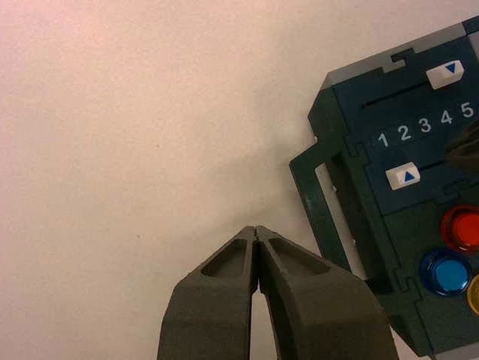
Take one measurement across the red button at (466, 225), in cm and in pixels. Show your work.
Real size: about 3.1 cm
Edge pixels: (466, 205), (466, 250)
Size in the image = 250 - 205 = 45 px
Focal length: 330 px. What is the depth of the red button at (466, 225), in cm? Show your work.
Depth = focal length * real size / size in the image = 330 * 3.1 / 45 = 22.7 cm
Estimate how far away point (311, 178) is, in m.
0.231
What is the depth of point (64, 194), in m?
0.341
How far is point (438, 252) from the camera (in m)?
0.219
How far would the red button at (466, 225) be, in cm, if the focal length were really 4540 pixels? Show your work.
Depth = focal length * real size / size in the image = 4540 * 3.1 / 45 = 312.8 cm
